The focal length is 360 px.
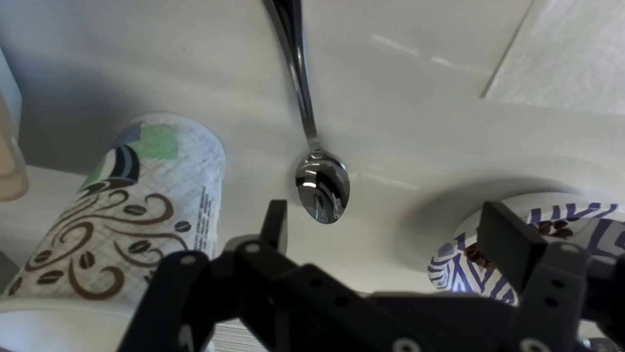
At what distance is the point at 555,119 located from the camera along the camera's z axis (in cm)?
20.2

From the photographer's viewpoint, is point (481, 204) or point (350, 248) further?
point (350, 248)

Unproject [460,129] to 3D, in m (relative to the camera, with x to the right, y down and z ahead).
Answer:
(0.085, -0.027, 0.209)

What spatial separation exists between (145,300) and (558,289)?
0.341 ft

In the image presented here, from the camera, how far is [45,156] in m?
0.23

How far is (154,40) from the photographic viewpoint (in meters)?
0.17

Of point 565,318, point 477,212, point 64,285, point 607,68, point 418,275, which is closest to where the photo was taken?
point 565,318

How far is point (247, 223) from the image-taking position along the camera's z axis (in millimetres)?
291

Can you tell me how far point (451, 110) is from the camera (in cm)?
19.8

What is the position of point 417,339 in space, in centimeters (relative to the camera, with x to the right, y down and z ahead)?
(2.0, 3.2, 7.2)

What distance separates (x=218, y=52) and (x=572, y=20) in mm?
162

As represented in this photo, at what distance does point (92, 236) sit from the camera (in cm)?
13.9

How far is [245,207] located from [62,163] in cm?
12.4

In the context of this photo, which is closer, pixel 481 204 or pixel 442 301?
pixel 442 301

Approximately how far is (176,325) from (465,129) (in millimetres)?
184

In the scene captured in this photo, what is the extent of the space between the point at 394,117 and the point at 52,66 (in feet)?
0.59

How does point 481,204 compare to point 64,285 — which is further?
point 481,204

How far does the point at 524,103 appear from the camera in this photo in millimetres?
194

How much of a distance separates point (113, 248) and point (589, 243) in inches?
12.65

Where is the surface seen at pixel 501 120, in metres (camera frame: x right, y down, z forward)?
(0.105, -0.032, 0.203)

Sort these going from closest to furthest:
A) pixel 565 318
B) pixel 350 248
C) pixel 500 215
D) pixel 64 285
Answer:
pixel 565 318, pixel 64 285, pixel 500 215, pixel 350 248

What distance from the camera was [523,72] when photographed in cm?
17.9

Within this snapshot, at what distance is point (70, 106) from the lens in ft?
0.66
